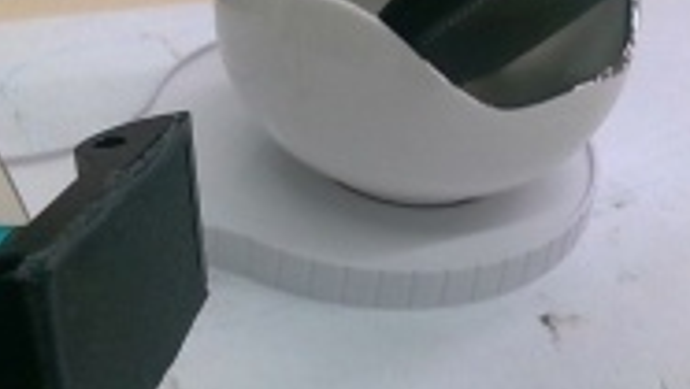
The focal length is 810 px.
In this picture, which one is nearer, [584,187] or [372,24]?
[372,24]

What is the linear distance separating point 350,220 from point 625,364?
95 mm

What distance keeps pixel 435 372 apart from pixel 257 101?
9.4cm

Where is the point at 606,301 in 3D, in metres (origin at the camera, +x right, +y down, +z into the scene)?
(0.086, 0.035, 0.257)

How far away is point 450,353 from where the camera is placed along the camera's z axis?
235 mm

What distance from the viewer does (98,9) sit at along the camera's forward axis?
0.387 meters

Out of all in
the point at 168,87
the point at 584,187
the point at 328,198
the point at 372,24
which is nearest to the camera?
the point at 372,24

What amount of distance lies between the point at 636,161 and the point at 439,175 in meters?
0.134

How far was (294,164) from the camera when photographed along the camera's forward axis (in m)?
0.278

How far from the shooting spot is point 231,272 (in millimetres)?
253

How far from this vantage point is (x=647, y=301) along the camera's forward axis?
0.850ft

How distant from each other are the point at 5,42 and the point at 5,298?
1.030 ft

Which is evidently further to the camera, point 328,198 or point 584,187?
point 584,187

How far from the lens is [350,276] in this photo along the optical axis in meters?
0.243

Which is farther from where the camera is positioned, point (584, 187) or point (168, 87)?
point (168, 87)

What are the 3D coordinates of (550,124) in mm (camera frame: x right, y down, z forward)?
(59, -20, 223)

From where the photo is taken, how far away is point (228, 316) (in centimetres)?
23.9

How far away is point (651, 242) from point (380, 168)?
4.57 inches

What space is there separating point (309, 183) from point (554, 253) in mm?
85

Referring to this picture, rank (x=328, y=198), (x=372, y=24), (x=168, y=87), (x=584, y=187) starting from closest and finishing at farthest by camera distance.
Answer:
(x=372, y=24) < (x=328, y=198) < (x=584, y=187) < (x=168, y=87)

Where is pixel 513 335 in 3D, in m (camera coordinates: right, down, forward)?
(0.052, 0.043, 0.243)

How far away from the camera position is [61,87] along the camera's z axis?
12.86 inches

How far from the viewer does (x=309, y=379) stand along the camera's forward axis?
22.4cm
